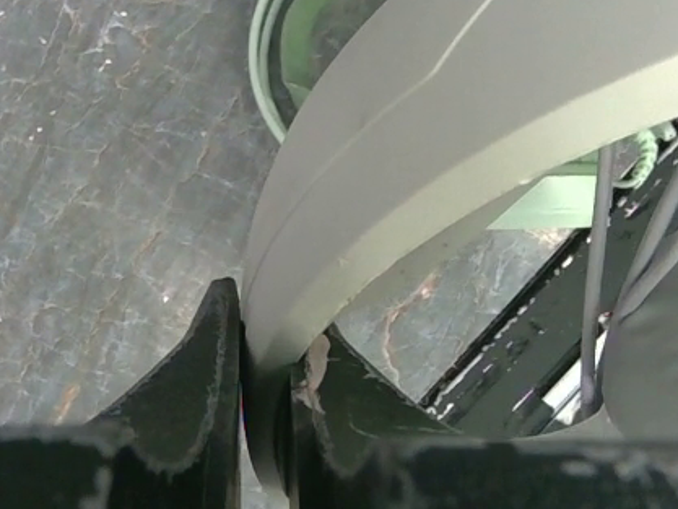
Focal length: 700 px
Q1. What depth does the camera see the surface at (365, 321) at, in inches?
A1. about 17.6 in

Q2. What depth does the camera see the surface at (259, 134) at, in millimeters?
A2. about 432 mm

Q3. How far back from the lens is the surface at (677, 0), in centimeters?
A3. about 7.0 cm

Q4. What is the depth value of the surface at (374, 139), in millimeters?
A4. about 88 mm

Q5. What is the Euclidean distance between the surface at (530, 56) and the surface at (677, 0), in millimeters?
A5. about 15 mm

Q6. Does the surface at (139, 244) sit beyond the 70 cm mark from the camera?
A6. no

